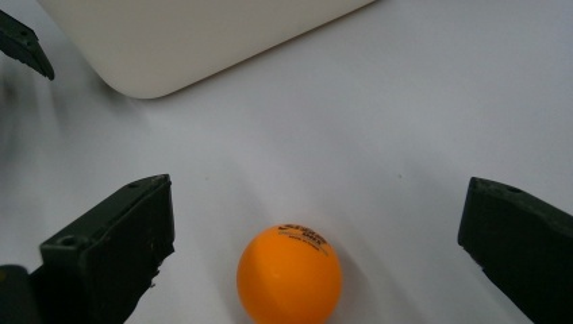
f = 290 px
Prompt: Please compare point (311, 73) and the orange ball at (291, 274) and say which is nearer to the camera.
Response: The orange ball at (291, 274), it seems.

Prompt: I'd like the distance from the camera to point (389, 141). (in millimetres) A rough figure will do.
Response: 169 mm or so.

Prompt: does the camera sit more than 84 mm from point (275, 239)
Response: Yes.

